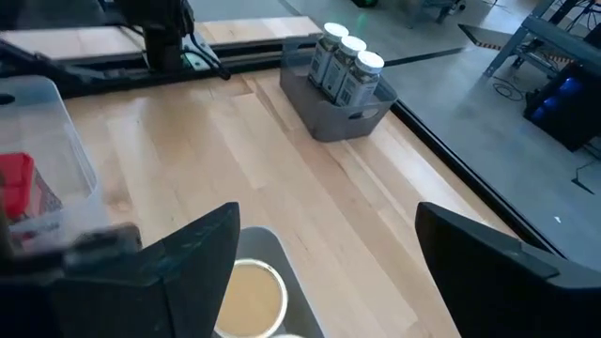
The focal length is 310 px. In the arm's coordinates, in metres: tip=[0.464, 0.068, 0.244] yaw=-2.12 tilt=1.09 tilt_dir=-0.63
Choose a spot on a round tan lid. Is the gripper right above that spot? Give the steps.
Round tan lid: at (250, 299)
Spot straight below the gripper: (283, 325)
Gap right in the image ~ -0.024 m
Gap up in the image ~ 0.016 m
Image right, in the arm's axes = (cos(yaw), sin(yaw)) = (cos(-2.12), sin(-2.12)) = (-0.522, -0.853)
Image up, in the arm's axes = (-sin(yaw), cos(yaw)) = (0.853, -0.522)
Move = gap right * image right + gap up * image up = -0.024 * (-0.522, -0.853) + 0.016 * (0.853, -0.522) = (0.026, 0.012) m
Goal = tip + move = (0.464, 0.068) + (0.026, 0.012) = (0.490, 0.080) m
Length of the move = sqrt(0.026**2 + 0.012**2) = 0.029 m
Lined up (within 0.02 m)? 0.029 >= 0.02, so no
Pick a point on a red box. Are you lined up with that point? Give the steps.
Red box: at (17, 188)
Spot straight below the gripper: (283, 325)
Gap right in the image ~ -0.230 m
Gap up in the image ~ 0.100 m
Image right, in the arm's axes = (cos(yaw), sin(yaw)) = (cos(-2.12), sin(-2.12)) = (-0.522, -0.853)
Image up, in the arm's axes = (-sin(yaw), cos(yaw)) = (0.853, -0.522)
Move = gap right * image right + gap up * image up = -0.230 * (-0.522, -0.853) + 0.100 * (0.853, -0.522) = (0.205, 0.144) m
Goal = tip + move = (0.464, 0.068) + (0.205, 0.144) = (0.669, 0.212) m
Length of the move = sqrt(0.205**2 + 0.144**2) = 0.251 m
Lined up (within 0.02 m)? 0.251 >= 0.02, so no
